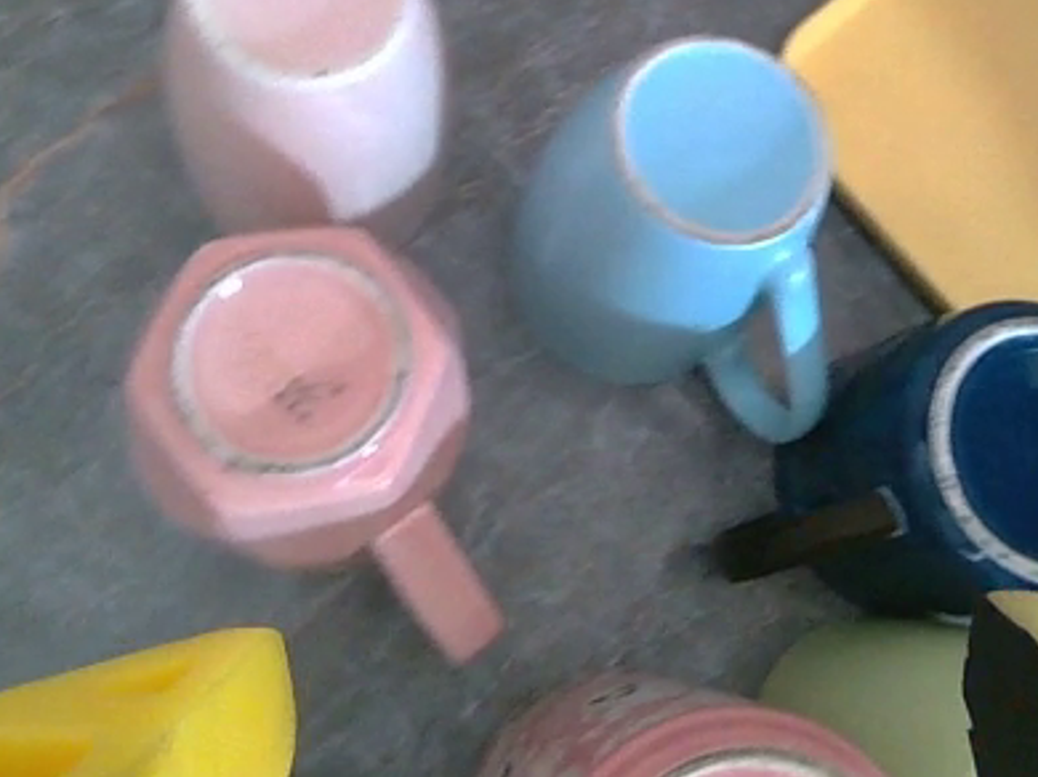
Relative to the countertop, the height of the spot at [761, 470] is 0.0 cm.
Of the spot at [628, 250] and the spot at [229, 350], the spot at [628, 250] is lower.
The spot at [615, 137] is 10.3 cm above the countertop.
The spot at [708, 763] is 11.8 cm above the countertop.
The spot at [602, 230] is 8.6 cm above the countertop.
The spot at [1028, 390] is 8.2 cm above the countertop.
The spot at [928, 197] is 0.0 cm above the countertop.
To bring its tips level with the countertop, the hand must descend 23.1 cm.
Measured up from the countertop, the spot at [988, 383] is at 8.3 cm.
